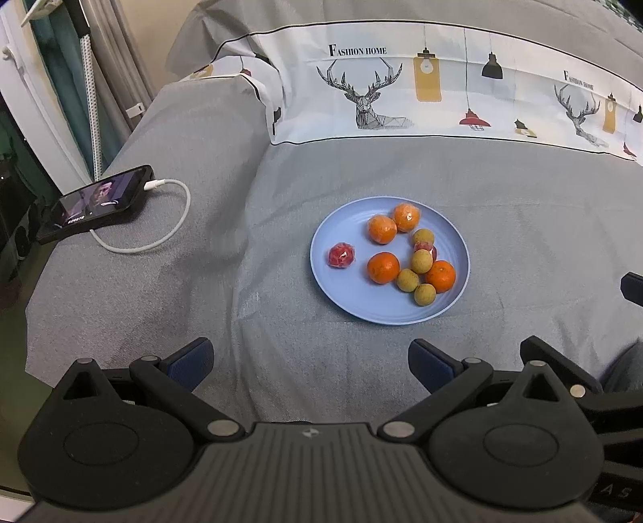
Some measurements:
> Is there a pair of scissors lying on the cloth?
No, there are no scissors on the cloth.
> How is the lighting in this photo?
Soft and fairly even
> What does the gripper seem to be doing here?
It seems to be getting ready to pick up or sort the small round fruits on the plate.
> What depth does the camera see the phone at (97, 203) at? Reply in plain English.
About 24.6 cm.
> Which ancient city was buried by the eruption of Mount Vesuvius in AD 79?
Pompeii was buried by that eruption.
